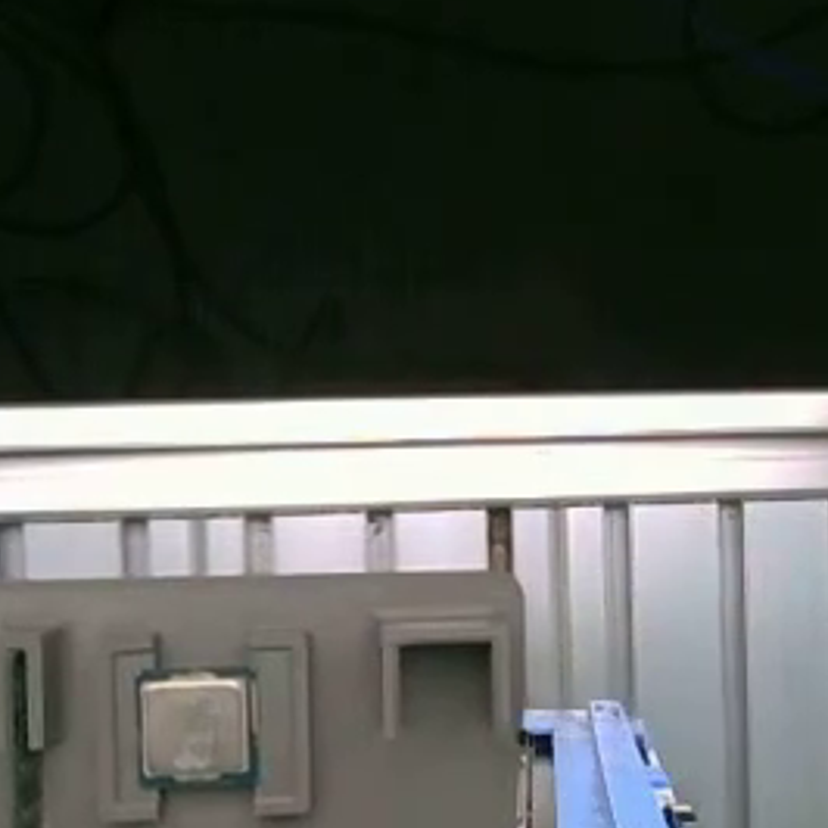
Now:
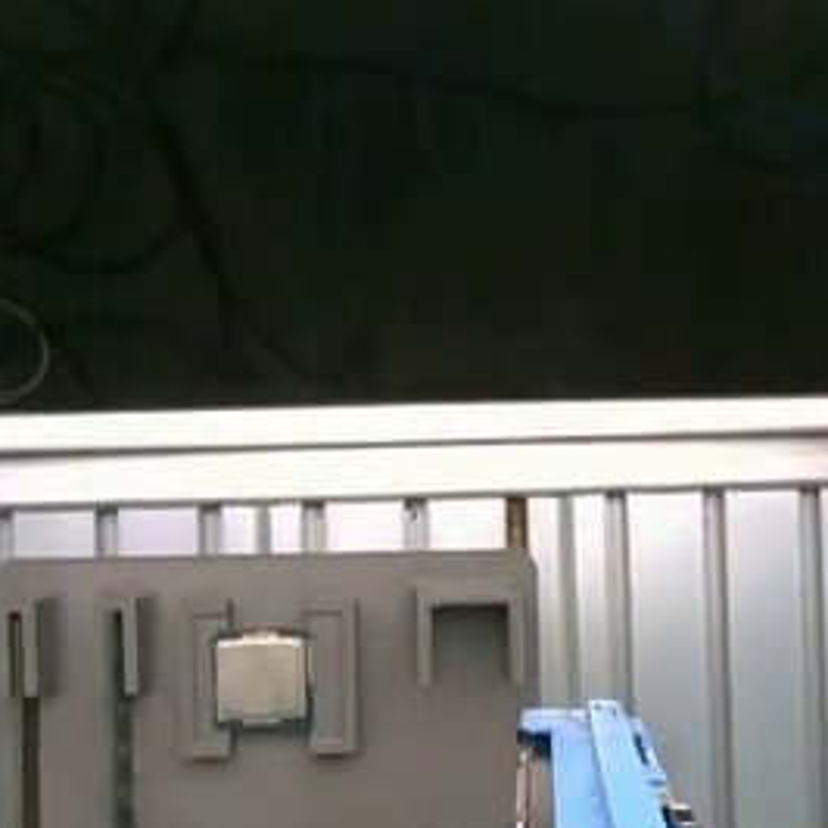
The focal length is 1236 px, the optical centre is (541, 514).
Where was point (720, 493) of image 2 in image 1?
[738, 504]
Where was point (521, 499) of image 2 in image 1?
[505, 511]
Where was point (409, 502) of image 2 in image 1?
[372, 514]
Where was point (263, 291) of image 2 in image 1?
[219, 256]
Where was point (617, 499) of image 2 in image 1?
[618, 511]
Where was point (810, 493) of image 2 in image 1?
out of view
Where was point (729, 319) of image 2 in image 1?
[717, 289]
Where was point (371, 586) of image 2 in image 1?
[328, 617]
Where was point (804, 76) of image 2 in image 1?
[798, 30]
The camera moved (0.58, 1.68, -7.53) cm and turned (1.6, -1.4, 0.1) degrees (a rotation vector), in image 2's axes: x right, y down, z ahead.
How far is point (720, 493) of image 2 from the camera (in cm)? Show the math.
Match in image 1: (738, 504)
Lens distortion: small
Corrected for the turn = (738, 504) rotated by (-1.6, 1.4, -0.1) degrees = (769, 538)
Shift in x = 769 - 720 = 49 px
Pixels from centre = 769 - 541 = 228 px
Depth = (focal length * move right - pixels from centre * move ahead) / shift = (1236 * 0.58 - 228 * (-7.53)) / 49 = (716.88 - (-1716.84)) / 49 = 2433.72 / 49 = 49.7 cm
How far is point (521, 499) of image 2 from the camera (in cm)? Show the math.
Match in image 1: (505, 511)
Lens distortion: small
Corrected for the turn = (505, 511) rotated by (-1.6, 1.4, -0.1) degrees = (535, 546)
Shift in y = 546 - 499 = 47 px
Pixels from centre = 546 - 514 = 32 px
Depth = (focal length * move down - pixels from centre * move ahead) / shift = (1236 * 1.68 - 32 * (-7.53)) / 47 = (2076.48 - (-240.96)) / 47 = 2317.44 / 47 = 49.3 cm
